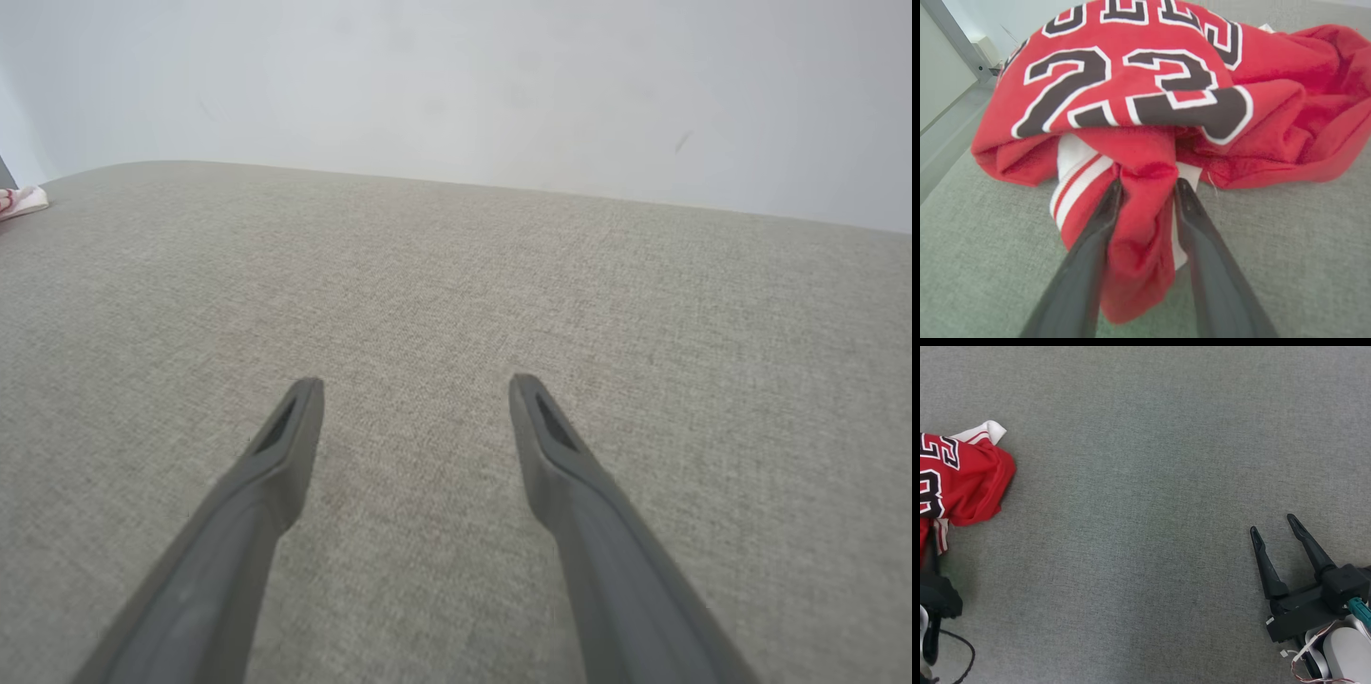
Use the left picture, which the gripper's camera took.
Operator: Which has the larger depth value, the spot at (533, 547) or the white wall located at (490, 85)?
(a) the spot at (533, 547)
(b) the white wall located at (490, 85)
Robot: (b)
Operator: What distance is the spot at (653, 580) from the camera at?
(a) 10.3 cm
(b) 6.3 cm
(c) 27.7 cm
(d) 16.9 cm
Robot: (b)
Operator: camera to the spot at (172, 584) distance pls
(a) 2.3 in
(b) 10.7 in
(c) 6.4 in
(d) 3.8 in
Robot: (a)
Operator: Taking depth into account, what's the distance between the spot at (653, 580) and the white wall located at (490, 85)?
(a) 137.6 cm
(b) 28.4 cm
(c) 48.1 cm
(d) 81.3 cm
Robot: (c)
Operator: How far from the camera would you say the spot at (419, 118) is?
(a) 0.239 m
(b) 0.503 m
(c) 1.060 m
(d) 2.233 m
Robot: (b)
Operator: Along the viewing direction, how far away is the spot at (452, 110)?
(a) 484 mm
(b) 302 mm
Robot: (a)
